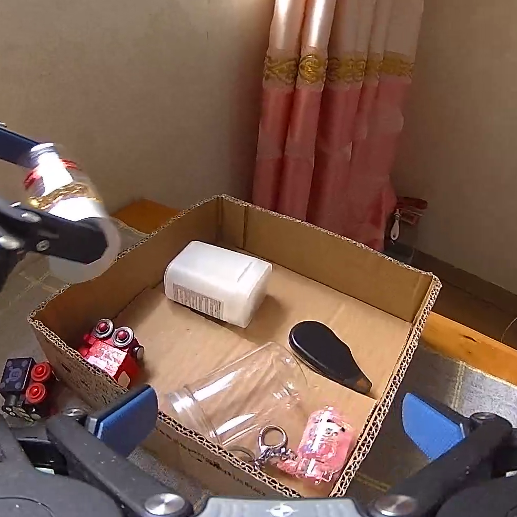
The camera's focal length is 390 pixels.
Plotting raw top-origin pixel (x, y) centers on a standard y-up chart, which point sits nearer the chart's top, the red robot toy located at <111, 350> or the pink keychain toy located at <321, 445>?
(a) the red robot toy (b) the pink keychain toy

b

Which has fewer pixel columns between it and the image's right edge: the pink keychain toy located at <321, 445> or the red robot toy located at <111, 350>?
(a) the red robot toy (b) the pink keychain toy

b

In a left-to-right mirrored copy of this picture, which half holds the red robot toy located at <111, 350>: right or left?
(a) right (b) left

a

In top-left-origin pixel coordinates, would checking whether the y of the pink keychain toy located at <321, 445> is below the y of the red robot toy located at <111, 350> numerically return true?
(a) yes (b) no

b

